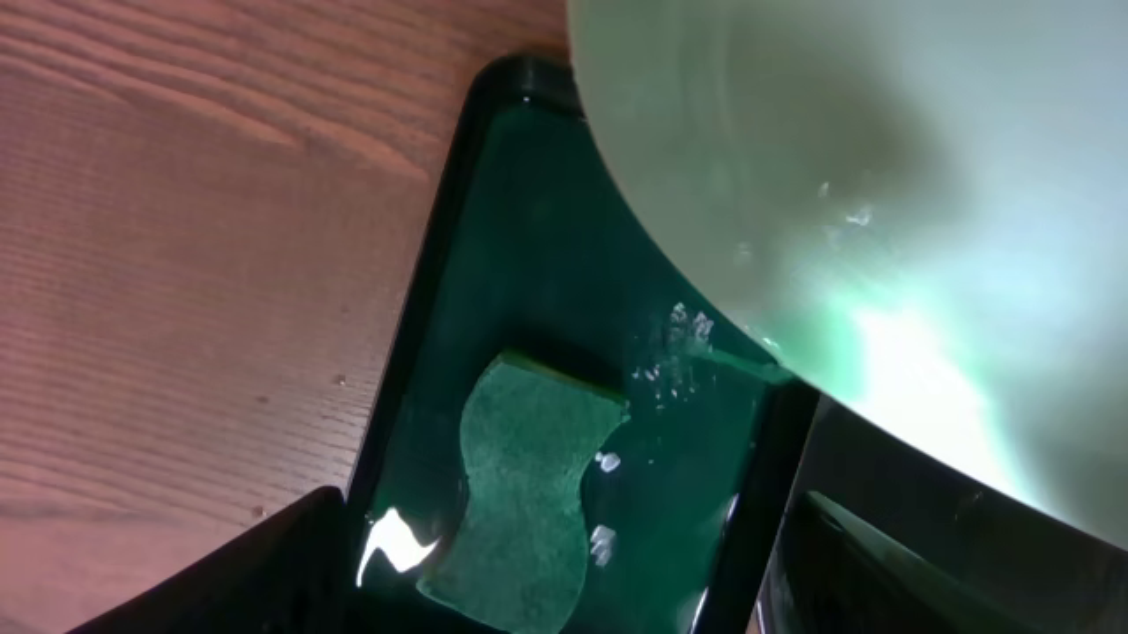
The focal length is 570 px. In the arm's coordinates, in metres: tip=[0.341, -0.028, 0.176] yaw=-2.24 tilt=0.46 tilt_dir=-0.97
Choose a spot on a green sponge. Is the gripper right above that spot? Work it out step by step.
Green sponge: at (538, 416)
Where the gripper would land: (513, 387)
Offset right in the image ~ 0.010 m
Offset up in the image ~ -0.013 m
Image right, in the arm's axes = (cos(yaw), sin(yaw)) = (cos(-2.24), sin(-2.24)) = (-0.620, -0.784)
Image up, in the arm's axes = (-sin(yaw), cos(yaw)) = (0.784, -0.620)
Move = offset right * image right + offset up * image up = 0.010 * (-0.620, -0.784) + (-0.013) * (0.784, -0.620) = (-0.016, 0.000) m
Target = tip + move = (0.341, -0.028) + (-0.016, 0.000) = (0.325, -0.028) m
Distance to move = sqrt((-0.016)**2 + 0.000**2) = 0.016 m
Lined up (within 0.02 m)? 0.016 < 0.02, so yes
